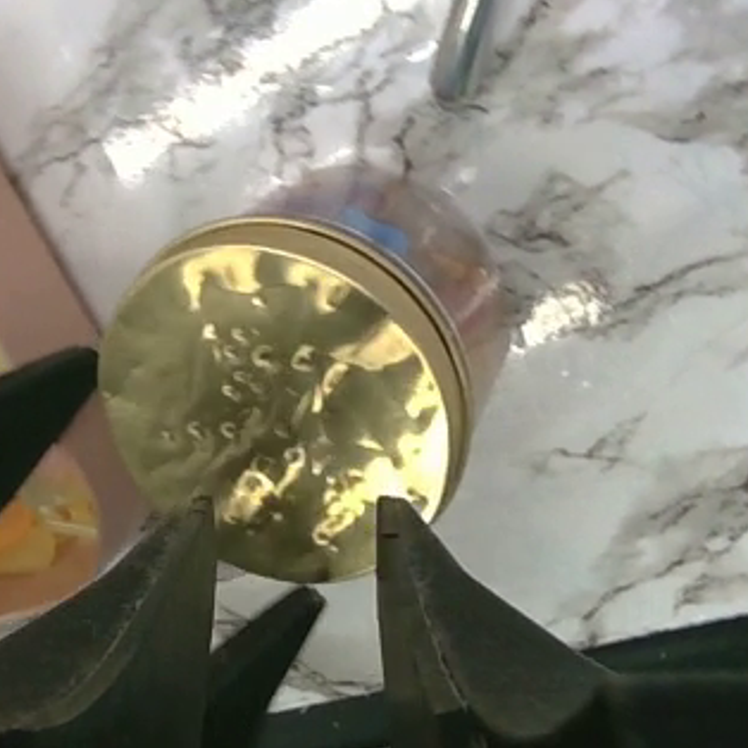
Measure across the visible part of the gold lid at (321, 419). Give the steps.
Actual size: about 7.8 cm
Edge pixels: (146, 271), (434, 514)
Size in the image = sqrt((434 - 146)^2 + (514 - 271)^2) = 377 px
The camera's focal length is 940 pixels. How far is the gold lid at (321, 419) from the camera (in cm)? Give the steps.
Distance = focal length * actual size / size in the image = 940 * 7.8 / 377 = 19.4 cm
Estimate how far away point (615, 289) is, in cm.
23.3
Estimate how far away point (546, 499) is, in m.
0.264
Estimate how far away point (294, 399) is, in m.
0.194
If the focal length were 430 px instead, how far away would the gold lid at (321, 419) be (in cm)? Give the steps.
Distance = focal length * actual size / size in the image = 430 * 7.8 / 377 = 8.9 cm
